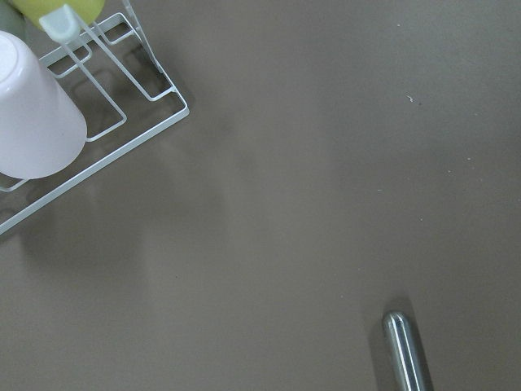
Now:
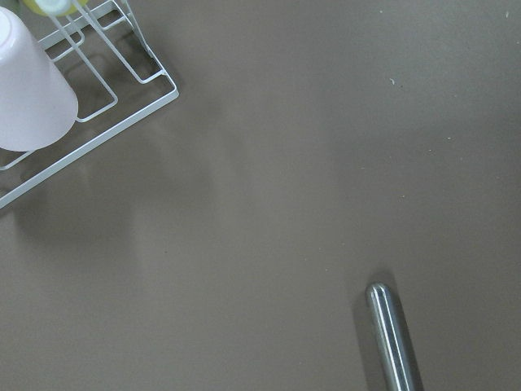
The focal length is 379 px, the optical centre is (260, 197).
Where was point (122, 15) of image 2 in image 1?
[130, 28]
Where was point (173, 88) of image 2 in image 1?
[184, 106]
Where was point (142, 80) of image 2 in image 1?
[151, 97]
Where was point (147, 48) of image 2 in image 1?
[156, 63]
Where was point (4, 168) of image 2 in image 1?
[10, 189]
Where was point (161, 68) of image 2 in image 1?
[171, 85]
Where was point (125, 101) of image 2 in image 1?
[134, 119]
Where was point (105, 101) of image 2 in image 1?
[113, 119]
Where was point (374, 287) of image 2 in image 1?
[391, 316]
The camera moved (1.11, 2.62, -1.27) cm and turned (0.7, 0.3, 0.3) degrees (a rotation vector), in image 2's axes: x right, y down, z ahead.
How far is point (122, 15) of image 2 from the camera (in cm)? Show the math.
Same point in image 1: (130, 28)
Lens distortion: small
Corrected for the turn = (130, 28) rotated by (-0.7, -0.3, -0.3) degrees = (128, 34)
Disparity in y = 34 - 15 = 19 px
Pixels from centre = 34 - 197 = -163 px
Depth = (focal length × move down - pixels from centre × move ahead) / disparity = (379 × 2.62 - (-163) × (-1.27)) / 19 = (992.98 - 207.01) / 19 = 785.97 / 19 = 41.4 cm
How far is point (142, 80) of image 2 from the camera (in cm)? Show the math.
Same point in image 1: (151, 97)
Lens distortion: small
Corrected for the turn = (151, 97) rotated by (-0.7, -0.3, -0.3) degrees = (149, 102)
Disparity in y = 102 - 80 = 22 px
Pixels from centre = 102 - 197 = -95 px
Depth = (focal length × move down - pixels from centre × move ahead) / disparity = (379 × 2.62 - (-95) × (-1.27)) / 22 = (992.98 - 120.65) / 22 = 872.33 / 22 = 39.7 cm
